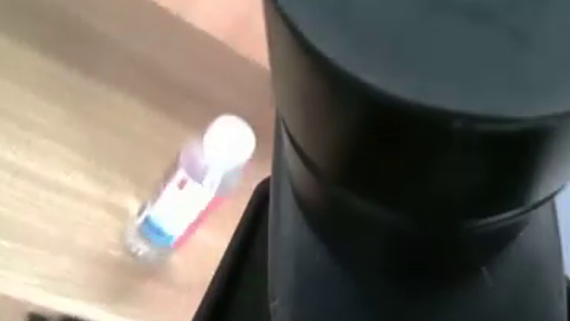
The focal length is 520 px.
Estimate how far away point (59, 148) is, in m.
0.545
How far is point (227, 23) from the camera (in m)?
0.728
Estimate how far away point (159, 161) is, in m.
0.621
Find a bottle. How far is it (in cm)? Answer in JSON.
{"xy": [189, 189], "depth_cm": 43.7}
